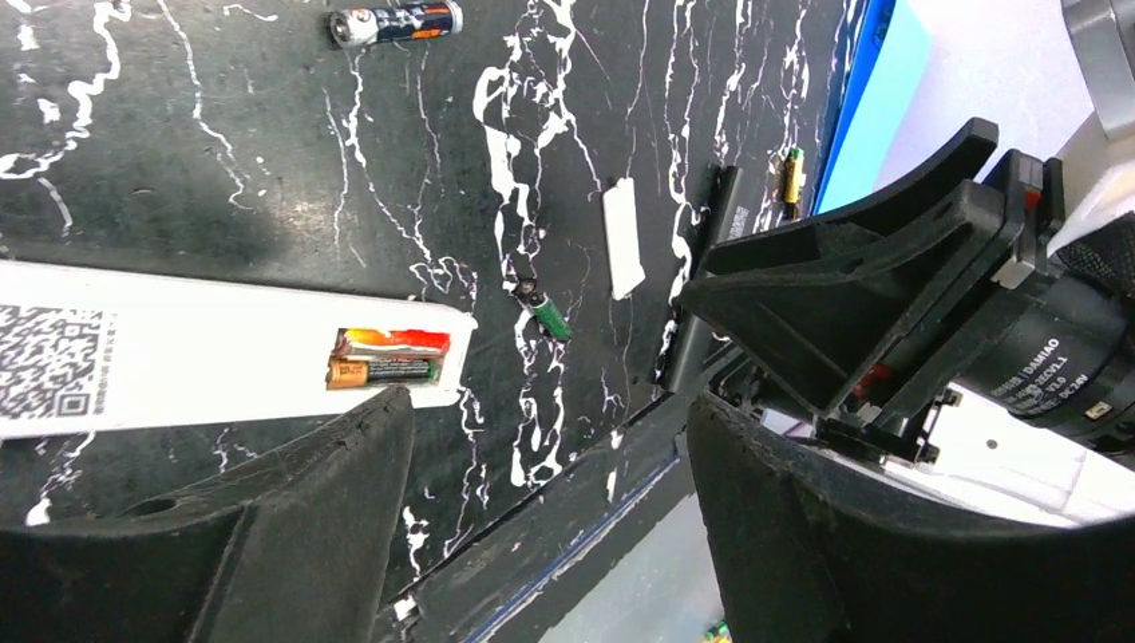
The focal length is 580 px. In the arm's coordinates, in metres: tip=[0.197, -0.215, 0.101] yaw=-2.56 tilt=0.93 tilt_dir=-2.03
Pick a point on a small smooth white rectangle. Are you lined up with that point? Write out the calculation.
Small smooth white rectangle: at (620, 215)
Where the gripper would land if lowered straight down: (388, 319)
Offset right in the image ≈ 0.153 m
Offset up in the image ≈ 0.001 m
Image right, in the arm's axes = (cos(yaw), sin(yaw)) = (cos(-2.56), sin(-2.56)) = (-0.836, -0.549)
Image up, in the arm's axes = (-sin(yaw), cos(yaw)) = (0.549, -0.836)
Move = offset right × image right + offset up × image up = 0.153 × (-0.836, -0.549) + 0.001 × (0.549, -0.836) = (-0.127, -0.085) m
Target = tip + move = (0.197, -0.215) + (-0.127, -0.085) = (0.070, -0.300) m
Length of the move = √((-0.127)² + (-0.085)²) = 0.153 m
Lined up (within 0.02 m)? 0.153 ≥ 0.02, so no
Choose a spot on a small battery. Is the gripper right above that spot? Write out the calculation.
Small battery: at (352, 374)
Where the gripper would land if lowered straight down: (388, 319)
Offset right in the image ≈ -0.016 m
Offset up in the image ≈ -0.013 m
Image right, in the arm's axes = (cos(yaw), sin(yaw)) = (cos(-2.56), sin(-2.56)) = (-0.836, -0.549)
Image up, in the arm's axes = (-sin(yaw), cos(yaw)) = (0.549, -0.836)
Move = offset right × image right + offset up × image up = -0.016 × (-0.836, -0.549) + (-0.013) × (0.549, -0.836) = (0.006, 0.020) m
Target = tip + move = (0.197, -0.215) + (0.006, 0.020) = (0.203, -0.195) m
Length of the move = √(0.006² + 0.020²) = 0.021 m
Lined up (within 0.02 m)? 0.021 ≥ 0.02, so no
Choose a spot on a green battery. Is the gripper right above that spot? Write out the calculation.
Green battery: at (526, 291)
Where the gripper would land if lowered straight down: (388, 319)
Offset right in the image ≈ 0.078 m
Offset up in the image ≈ -0.018 m (measured in the arm's xy plane; from this camera angle, the point appears above the landing spot)
Image right, in the arm's axes = (cos(yaw), sin(yaw)) = (cos(-2.56), sin(-2.56)) = (-0.836, -0.549)
Image up, in the arm's axes = (-sin(yaw), cos(yaw)) = (0.549, -0.836)
Move = offset right × image right + offset up × image up = 0.078 × (-0.836, -0.549) + (-0.018) × (0.549, -0.836) = (-0.075, -0.028) m
Target = tip + move = (0.197, -0.215) + (-0.075, -0.028) = (0.122, -0.243) m
Length of the move = √((-0.075)² + (-0.028)²) = 0.080 m
Lined up (within 0.02 m)? 0.080 ≥ 0.02, so no
